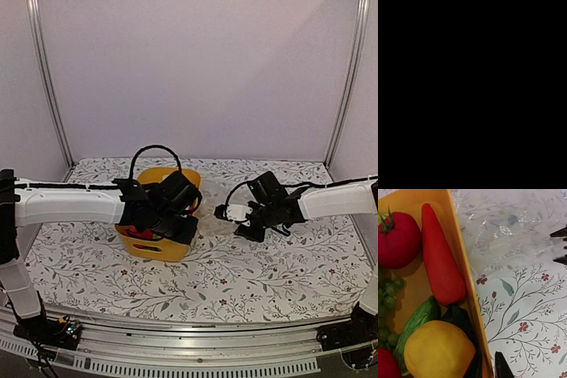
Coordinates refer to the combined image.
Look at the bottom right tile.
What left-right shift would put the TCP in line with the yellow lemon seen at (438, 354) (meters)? 0.042 left
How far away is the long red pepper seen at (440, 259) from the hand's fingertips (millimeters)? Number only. 124
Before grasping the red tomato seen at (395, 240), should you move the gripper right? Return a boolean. false
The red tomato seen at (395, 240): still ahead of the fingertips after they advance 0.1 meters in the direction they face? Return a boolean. false
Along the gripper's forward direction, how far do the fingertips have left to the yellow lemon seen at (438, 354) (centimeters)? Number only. 0.6
